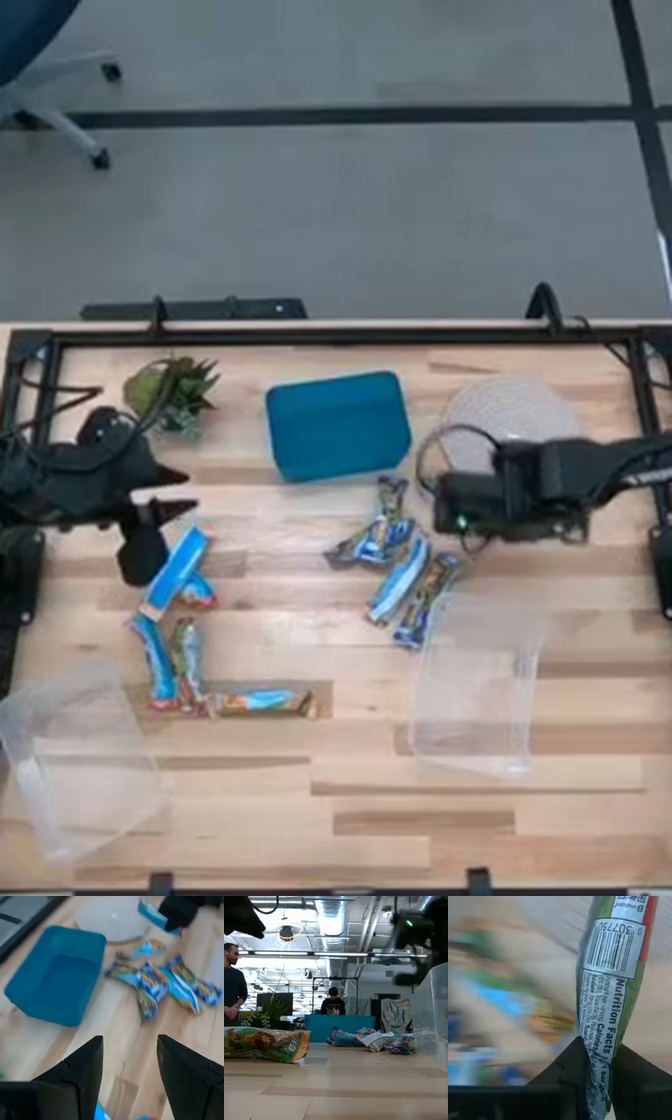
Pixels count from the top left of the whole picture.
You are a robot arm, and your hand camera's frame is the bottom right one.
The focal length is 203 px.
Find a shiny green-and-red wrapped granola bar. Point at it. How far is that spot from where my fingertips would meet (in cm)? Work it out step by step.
Where the fingertips would meet: pixel (593, 1044), depth ~ 10.9 cm
Shiny green-and-red wrapped granola bar: pixel (613, 977), depth ~ 7.5 cm
Forward = object depth - fingertip depth = 7.5 - 10.9 = -3.4 cm
Right of the fingertips ~ 0.4 cm
Down from the fingertips ~ -3.0 cm
Straight-line distance = sqrt(forward**2 + right**2 + down**2) = sqrt((-3.4)**2 + 0.4**2 + (-3.0)**2) = 4.6 cm
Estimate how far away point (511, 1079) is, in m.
0.173
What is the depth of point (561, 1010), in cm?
16.2
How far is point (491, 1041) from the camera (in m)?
0.172
